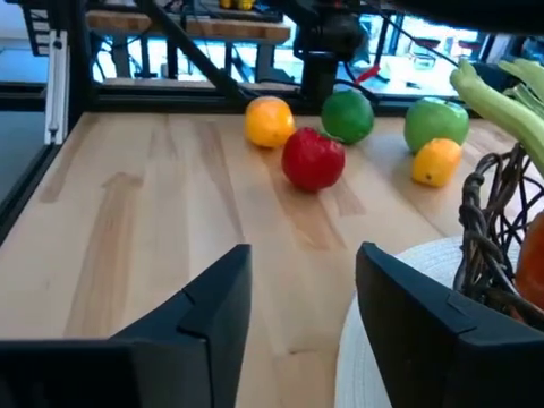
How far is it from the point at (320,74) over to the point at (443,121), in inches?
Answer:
8.2 inches
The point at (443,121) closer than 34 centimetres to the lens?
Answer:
No
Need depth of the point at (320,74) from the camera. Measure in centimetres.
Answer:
58.4 centimetres
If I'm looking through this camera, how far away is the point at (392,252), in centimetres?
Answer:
33.0 centimetres
